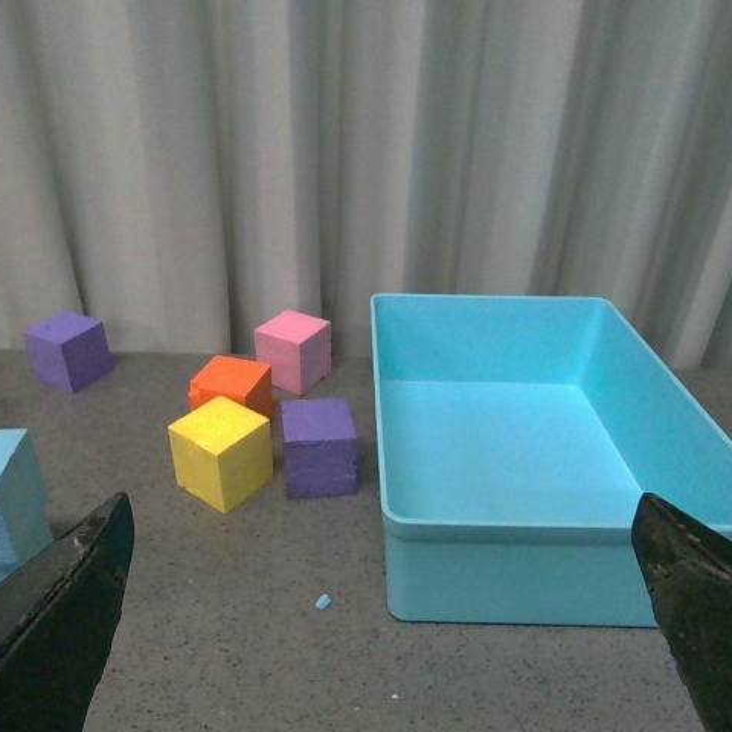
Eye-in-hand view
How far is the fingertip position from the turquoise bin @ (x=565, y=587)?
Approximately 32.4 cm

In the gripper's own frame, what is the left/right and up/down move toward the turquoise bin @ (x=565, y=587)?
14.1 cm right; 23.0 cm down

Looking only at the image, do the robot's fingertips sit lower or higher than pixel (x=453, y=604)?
Higher

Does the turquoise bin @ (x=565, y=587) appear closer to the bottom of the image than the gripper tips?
Yes

